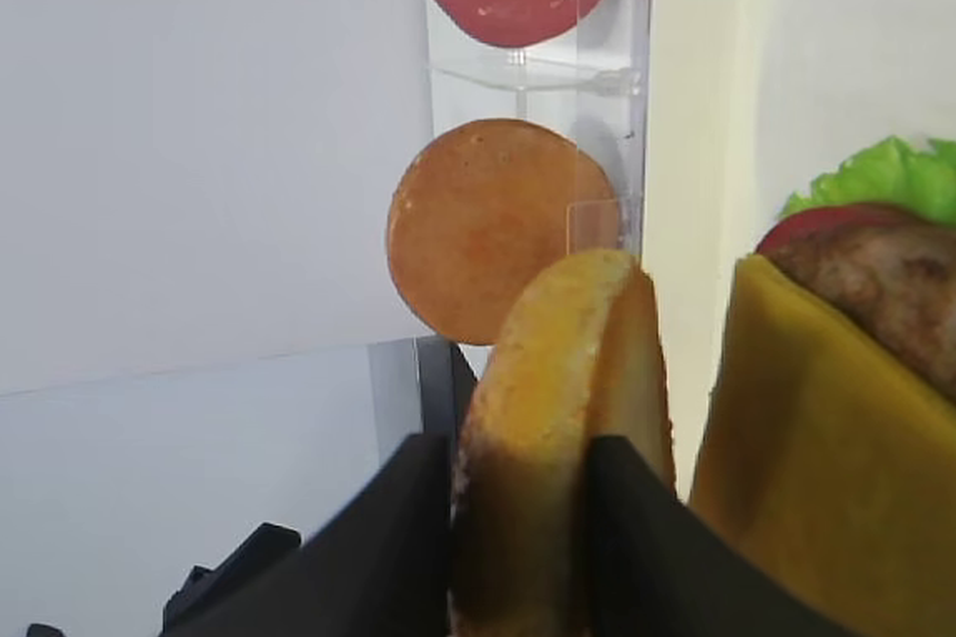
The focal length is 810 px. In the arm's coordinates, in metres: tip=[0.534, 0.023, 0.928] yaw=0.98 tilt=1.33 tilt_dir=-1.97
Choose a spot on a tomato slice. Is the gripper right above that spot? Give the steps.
Tomato slice: at (823, 223)
Where the gripper would land: (889, 415)
Error right in the picture ≈ -0.040 m
Error up in the picture ≈ 0.014 m
Picture right, in the arm's axes = (cos(yaw), sin(yaw)) = (cos(0.98), sin(0.98)) = (0.557, 0.830)
Picture up, in the arm's axes = (-sin(yaw), cos(yaw)) = (-0.830, 0.557)
Move = error right × picture right + error up × picture up = -0.040 × (0.557, 0.830) + 0.014 × (-0.830, 0.557) = (-0.034, -0.025) m
Goal = tip + move = (0.534, 0.023) + (-0.034, -0.025) = (0.500, -0.002) m
Distance to move = √((-0.034)² + (-0.025)²) = 0.042 m
Lined up (within 0.02 m)? 0.042 ≥ 0.02, so no
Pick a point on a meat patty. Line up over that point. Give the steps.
Meat patty: at (940, 310)
Where the gripper would land: (889, 415)
Error right in the picture ≈ -0.002 m
Error up in the picture ≈ 0.018 m
Picture right, in the arm's axes = (cos(yaw), sin(yaw)) = (cos(0.98), sin(0.98)) = (0.557, 0.830)
Picture up, in the arm's axes = (-sin(yaw), cos(yaw)) = (-0.830, 0.557)
Move = error right × picture right + error up × picture up = -0.002 × (0.557, 0.830) + 0.018 × (-0.830, 0.557) = (-0.016, 0.008) m
Goal = tip + move = (0.534, 0.023) + (-0.016, 0.008) = (0.518, 0.031) m
Distance to move = √((-0.016)² + 0.008²) = 0.018 m
Lined up before moving (within 0.02 m)? 0.018 < 0.02, so yes
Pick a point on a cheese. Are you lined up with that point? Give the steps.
Cheese: at (840, 468)
Where the gripper would land: (889, 415)
Error right in the picture ≈ -0.005 m
Error up in the picture ≈ -0.017 m
Picture right, in the arm's axes = (cos(yaw), sin(yaw)) = (cos(0.98), sin(0.98)) = (0.557, 0.830)
Picture up, in the arm's axes = (-sin(yaw), cos(yaw)) = (-0.830, 0.557)
Move = error right × picture right + error up × picture up = -0.005 × (0.557, 0.830) + (-0.017) × (-0.830, 0.557) = (0.011, -0.014) m
Goal = tip + move = (0.534, 0.023) + (0.011, -0.014) = (0.545, 0.009) m
Distance to move = √(0.011² + (-0.014)²) = 0.018 m
Lined up (within 0.02 m)? 0.018 < 0.02, so yes
